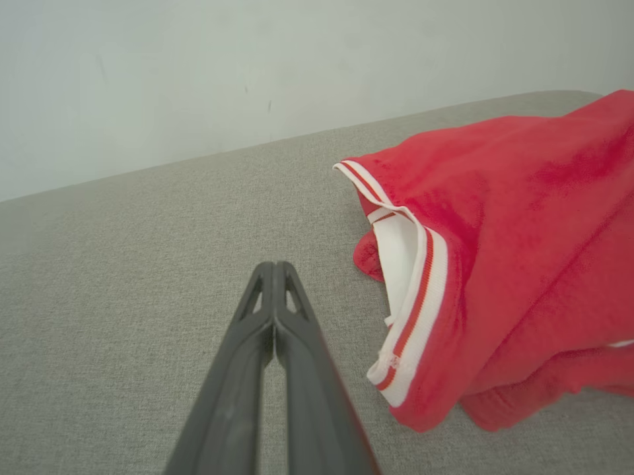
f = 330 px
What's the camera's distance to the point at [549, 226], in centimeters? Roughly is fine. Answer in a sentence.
The picture puts the point at [549, 226] at a depth of 14cm.
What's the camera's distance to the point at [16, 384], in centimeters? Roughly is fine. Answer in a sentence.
The picture puts the point at [16, 384] at a depth of 20cm.
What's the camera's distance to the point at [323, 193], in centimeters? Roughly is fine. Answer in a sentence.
The picture puts the point at [323, 193] at a depth of 30cm.
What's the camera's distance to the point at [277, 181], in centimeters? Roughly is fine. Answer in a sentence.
The picture puts the point at [277, 181] at a depth of 33cm.
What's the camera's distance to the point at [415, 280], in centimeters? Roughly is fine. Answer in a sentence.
The picture puts the point at [415, 280] at a depth of 15cm.
